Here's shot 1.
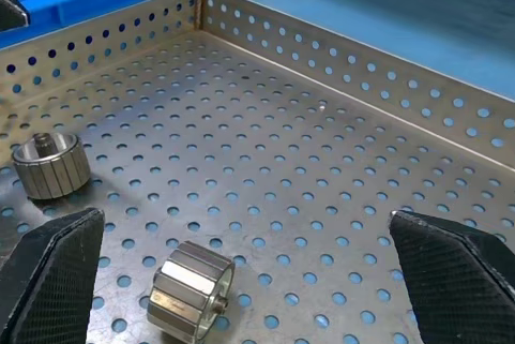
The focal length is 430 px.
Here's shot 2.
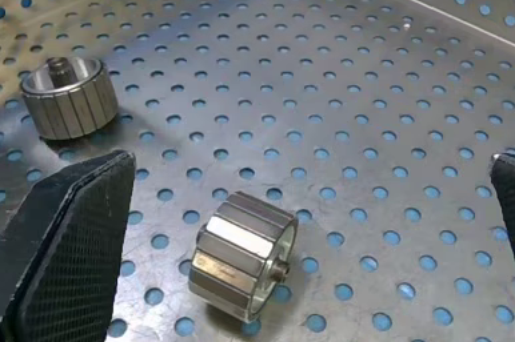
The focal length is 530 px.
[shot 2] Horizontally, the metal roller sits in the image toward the left.
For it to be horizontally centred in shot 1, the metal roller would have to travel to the right.
